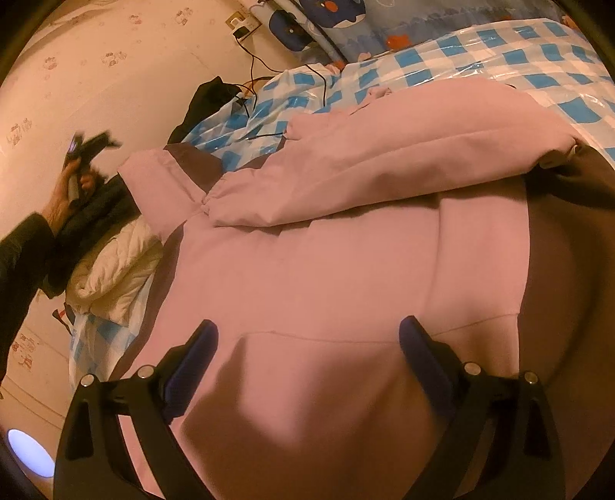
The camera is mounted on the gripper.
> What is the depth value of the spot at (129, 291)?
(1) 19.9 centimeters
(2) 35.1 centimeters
(2) 35.1 centimeters
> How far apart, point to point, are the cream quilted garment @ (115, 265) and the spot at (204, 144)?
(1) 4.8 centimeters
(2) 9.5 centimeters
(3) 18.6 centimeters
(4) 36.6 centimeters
(4) 36.6 centimeters
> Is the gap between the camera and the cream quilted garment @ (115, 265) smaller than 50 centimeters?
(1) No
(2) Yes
(2) Yes
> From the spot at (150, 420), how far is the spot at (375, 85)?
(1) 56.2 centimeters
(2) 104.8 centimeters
(1) 56.2 centimeters
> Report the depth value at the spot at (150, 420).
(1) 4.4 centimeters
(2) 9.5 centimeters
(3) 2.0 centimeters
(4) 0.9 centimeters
(1) 4.4 centimeters
